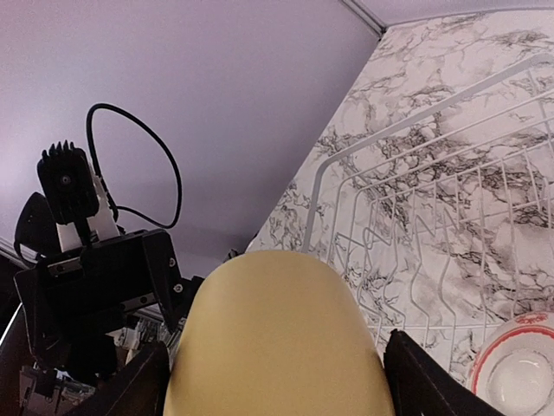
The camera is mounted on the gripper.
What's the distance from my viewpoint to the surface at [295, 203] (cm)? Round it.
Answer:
Approximately 63 cm.
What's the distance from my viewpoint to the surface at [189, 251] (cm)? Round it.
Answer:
Approximately 78 cm.
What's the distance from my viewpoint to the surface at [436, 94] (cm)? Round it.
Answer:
Approximately 40 cm.
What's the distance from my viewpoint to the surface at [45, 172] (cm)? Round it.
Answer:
Approximately 15 cm.
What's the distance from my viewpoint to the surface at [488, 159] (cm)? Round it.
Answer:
Approximately 28 cm.
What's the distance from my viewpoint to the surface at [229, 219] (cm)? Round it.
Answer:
Approximately 78 cm.
